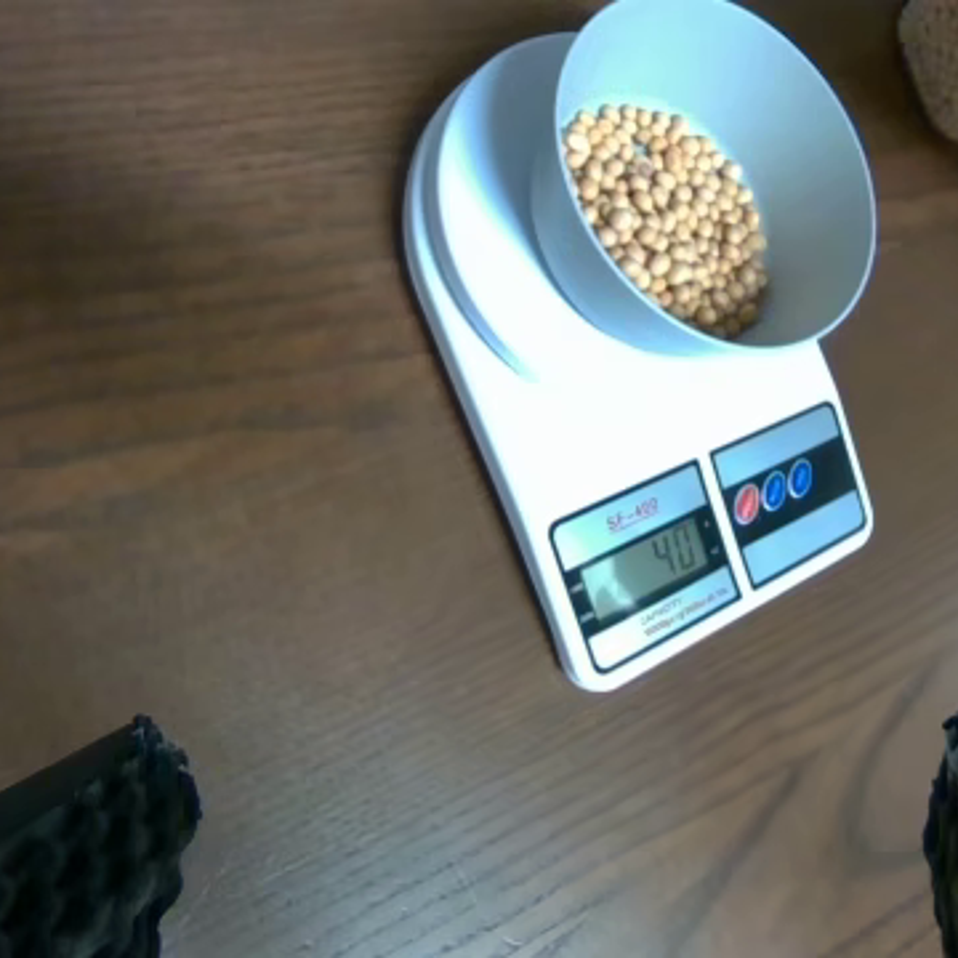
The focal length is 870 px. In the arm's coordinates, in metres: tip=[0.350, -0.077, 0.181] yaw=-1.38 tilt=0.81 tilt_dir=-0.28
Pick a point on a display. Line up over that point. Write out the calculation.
Display: at (663, 557)
Spot straight below the gripper: (289, 726)
Gap right in the picture ≈ 0.122 m
Gap up in the picture ≈ 0.059 m
Picture right, in the arm's axes = (cos(yaw), sin(yaw)) = (cos(-1.38), sin(-1.38)) = (0.190, -0.982)
Picture up, in the arm's axes = (-sin(yaw), cos(yaw)) = (0.982, 0.190)
Move = gap right × picture right + gap up × picture up = 0.122 × (0.190, -0.982) + 0.059 × (0.982, 0.190) = (0.081, -0.109) m
New position = tip + move = (0.350, -0.077) + (0.081, -0.109) = (0.431, -0.186) m
Length of the move = √(0.081² + (-0.109)²) = 0.136 m
Lined up already (within 0.02 m)? 0.136 ≥ 0.02, so no
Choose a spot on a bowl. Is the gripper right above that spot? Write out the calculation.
Bowl: at (682, 57)
Spot straight below the gripper: (289, 726)
Gap right in the picture ≈ 0.101 m
Gap up in the picture ≈ 0.224 m
Picture right, in the arm's axes = (cos(yaw), sin(yaw)) = (cos(-1.38), sin(-1.38)) = (0.190, -0.982)
Picture up, in the arm's axes = (-sin(yaw), cos(yaw)) = (0.982, 0.190)
Move = gap right × picture right + gap up × picture up = 0.101 × (0.190, -0.982) + 0.224 × (0.982, 0.190) = (0.239, -0.057) m
New position = tip + move = (0.350, -0.077) + (0.239, -0.057) = (0.589, -0.134) m
Length of the move = √(0.239² + (-0.057)²) = 0.246 m
Lined up (within 0.02 m)? 0.246 ≥ 0.02, so no
